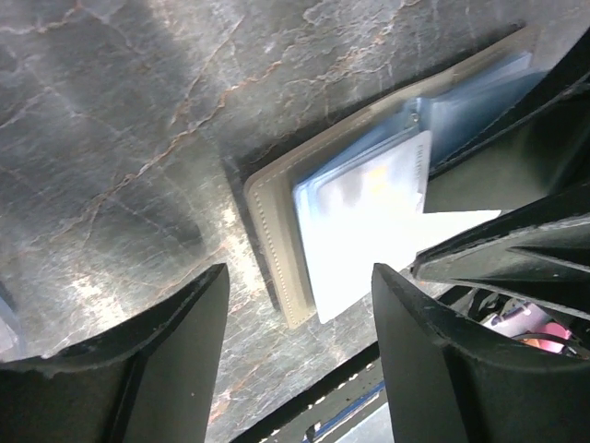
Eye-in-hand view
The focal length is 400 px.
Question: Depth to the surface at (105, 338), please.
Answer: Looks like 0.083m.

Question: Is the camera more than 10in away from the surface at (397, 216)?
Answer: nope

